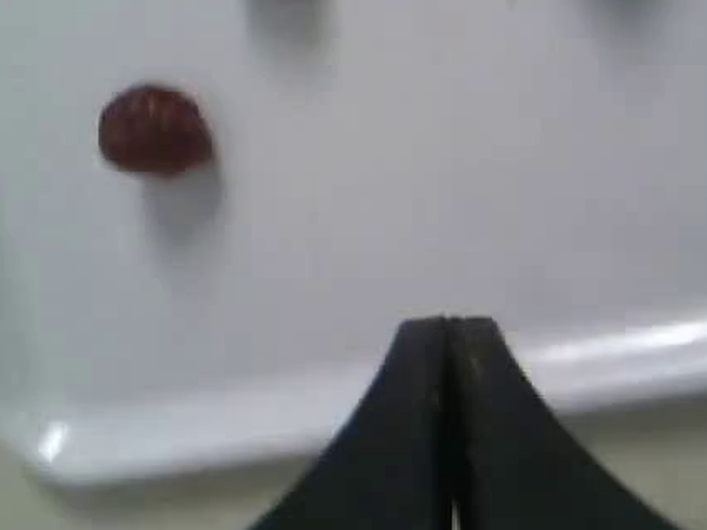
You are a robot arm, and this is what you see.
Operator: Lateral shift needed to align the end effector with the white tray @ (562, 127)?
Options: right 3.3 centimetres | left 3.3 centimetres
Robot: right 3.3 centimetres
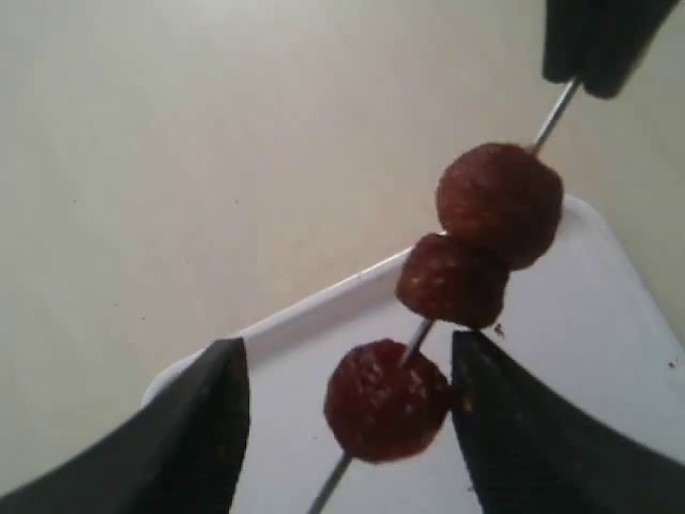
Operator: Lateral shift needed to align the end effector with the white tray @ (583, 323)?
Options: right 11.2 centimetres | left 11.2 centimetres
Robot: right 11.2 centimetres
